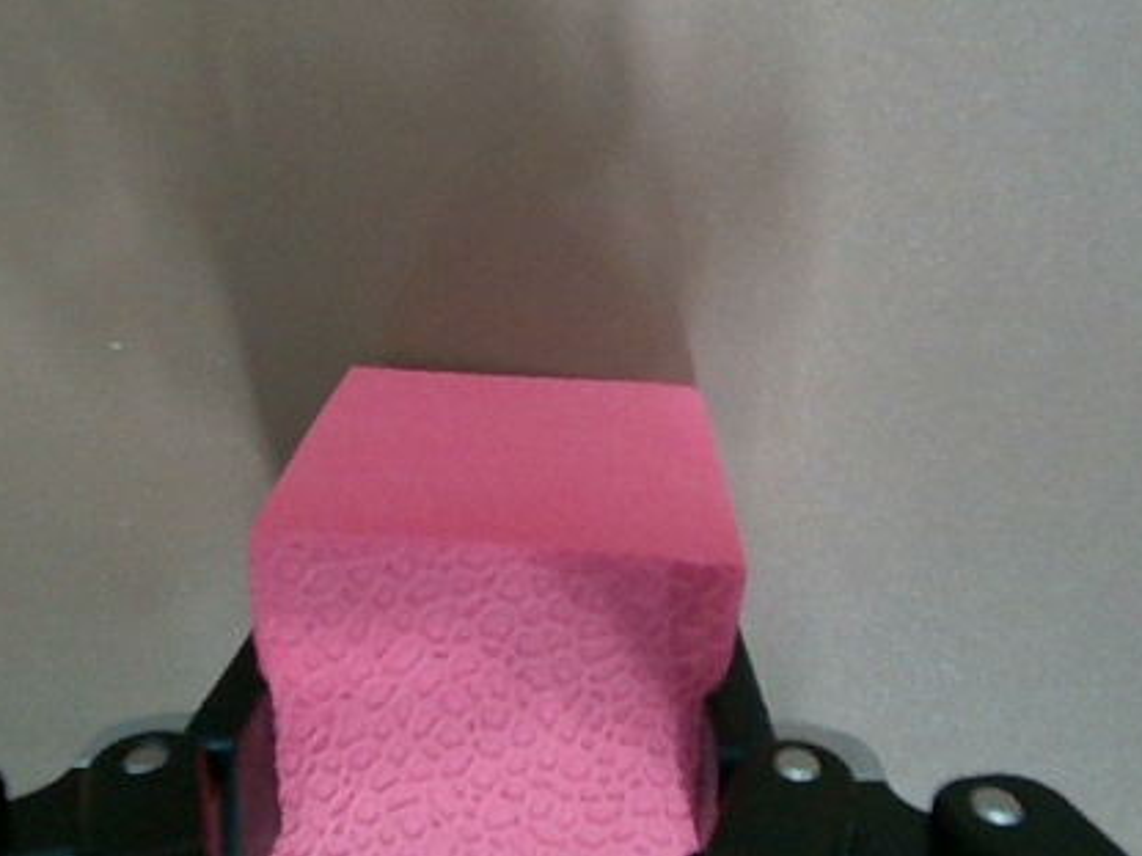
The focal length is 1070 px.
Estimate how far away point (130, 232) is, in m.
0.181
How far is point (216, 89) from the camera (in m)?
0.171
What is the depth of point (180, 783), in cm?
11.0
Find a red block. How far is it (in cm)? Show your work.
Pixel: (499, 642)
Opposite edges: (257, 653), (731, 662)
Span in pixels = sqrt((731 - 257)^2 + (662 - 653)^2) = 474 px
Real span: about 5.7 cm
Distance = focal length * real span / span in pixels = 1070 * 5.7 / 474 = 12.9 cm
